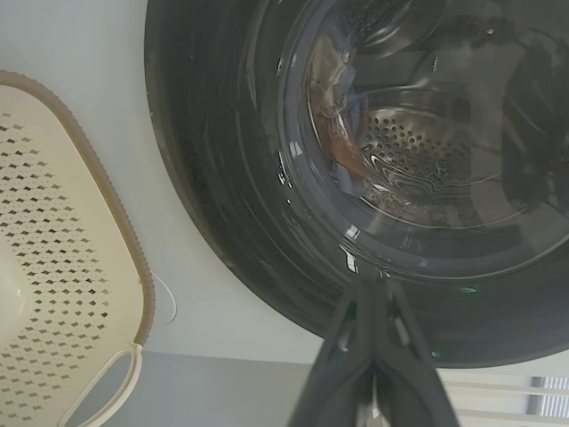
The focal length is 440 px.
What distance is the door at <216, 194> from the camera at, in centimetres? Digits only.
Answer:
41.9
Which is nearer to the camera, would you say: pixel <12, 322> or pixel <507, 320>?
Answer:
pixel <507, 320>
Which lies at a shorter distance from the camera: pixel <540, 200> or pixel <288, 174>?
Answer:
pixel <540, 200>
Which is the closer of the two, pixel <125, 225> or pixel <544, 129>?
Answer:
pixel <544, 129>
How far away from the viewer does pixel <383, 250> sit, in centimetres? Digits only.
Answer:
43.7
